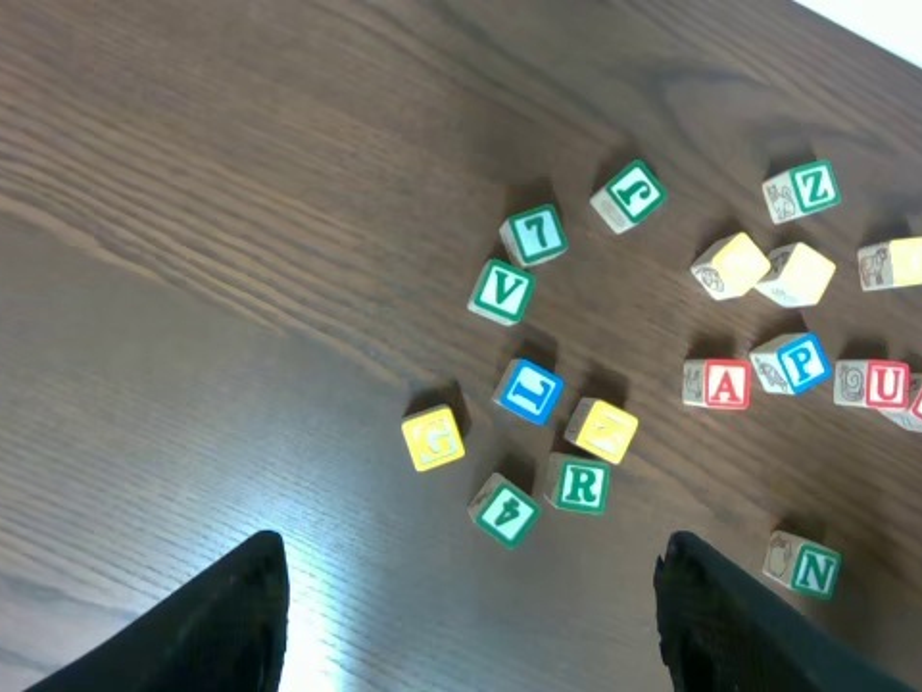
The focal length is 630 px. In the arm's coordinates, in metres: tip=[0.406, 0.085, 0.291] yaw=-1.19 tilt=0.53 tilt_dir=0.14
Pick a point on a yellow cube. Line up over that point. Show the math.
Yellow cube: at (431, 431)
Spot straight below the gripper: (401, 430)
Error right in the image ~ 0.017 m
Error up in the image ~ 0.000 m
Image right, in the arm's axes = (cos(yaw), sin(yaw)) = (cos(-1.19), sin(-1.19)) = (0.372, -0.928)
Image up, in the arm's axes = (-sin(yaw), cos(yaw)) = (0.928, 0.372)
Move = error right * image right + error up * image up = 0.017 * (0.372, -0.928) + 0.000 * (0.928, 0.372) = (0.006, -0.016) m
Goal = tip + move = (0.406, 0.085) + (0.006, -0.016) = (0.412, 0.069) m
Length of the move = sqrt(0.006**2 + (-0.016)**2) = 0.017 m
Lined up to begin with (within 0.02 m)? 0.017 < 0.02, so yes
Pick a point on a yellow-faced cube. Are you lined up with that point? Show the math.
Yellow-faced cube: at (794, 285)
Spot straight below the gripper: (401, 430)
Error right in the image ~ 0.244 m
Error up in the image ~ 0.091 m
Image right, in the arm's axes = (cos(yaw), sin(yaw)) = (cos(-1.19), sin(-1.19)) = (0.372, -0.928)
Image up, in the arm's axes = (-sin(yaw), cos(yaw)) = (0.928, 0.372)
Move = error right * image right + error up * image up = 0.244 * (0.372, -0.928) + 0.091 * (0.928, 0.372) = (0.175, -0.193) m
Goal = tip + move = (0.406, 0.085) + (0.175, -0.193) = (0.581, -0.108) m
Length of the move = sqrt(0.175**2 + (-0.193)**2) = 0.261 m
Lined up (within 0.02 m)? 0.261 >= 0.02, so no
